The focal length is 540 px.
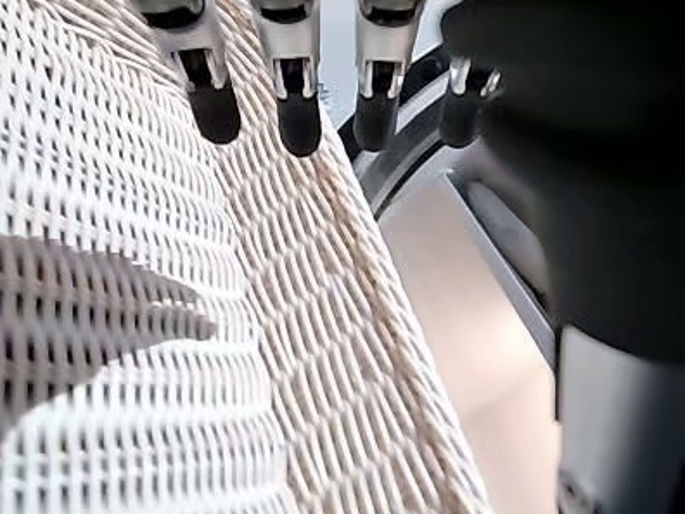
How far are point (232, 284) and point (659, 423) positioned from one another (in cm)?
20.5

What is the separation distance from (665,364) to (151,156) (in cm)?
23.2

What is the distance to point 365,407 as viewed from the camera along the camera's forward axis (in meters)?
0.22

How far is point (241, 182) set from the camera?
0.947 ft

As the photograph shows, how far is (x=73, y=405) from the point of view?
145mm

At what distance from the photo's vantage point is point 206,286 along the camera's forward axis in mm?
234

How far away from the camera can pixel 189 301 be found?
0.22 meters

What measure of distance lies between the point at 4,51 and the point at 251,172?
12.1 centimetres

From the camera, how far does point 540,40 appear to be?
5.4 centimetres

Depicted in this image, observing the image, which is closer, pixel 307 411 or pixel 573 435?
pixel 573 435

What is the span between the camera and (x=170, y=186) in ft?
0.81

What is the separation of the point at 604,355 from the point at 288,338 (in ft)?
0.62

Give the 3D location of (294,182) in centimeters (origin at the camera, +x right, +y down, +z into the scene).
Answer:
(-2.5, -3.8, 27.8)

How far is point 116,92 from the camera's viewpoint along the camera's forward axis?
0.830ft

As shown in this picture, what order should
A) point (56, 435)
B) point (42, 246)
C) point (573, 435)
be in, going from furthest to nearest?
point (42, 246), point (56, 435), point (573, 435)

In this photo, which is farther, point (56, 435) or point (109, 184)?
point (109, 184)

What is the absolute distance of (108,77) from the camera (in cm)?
25.3

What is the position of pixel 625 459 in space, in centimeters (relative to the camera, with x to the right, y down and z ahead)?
(3.5, 2.5, 6.9)

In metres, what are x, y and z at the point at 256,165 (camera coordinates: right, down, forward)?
(-0.046, -0.049, 0.291)

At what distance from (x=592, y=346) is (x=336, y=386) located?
169 millimetres

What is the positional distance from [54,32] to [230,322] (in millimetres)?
148

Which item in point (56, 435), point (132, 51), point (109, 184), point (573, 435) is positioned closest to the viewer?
point (573, 435)
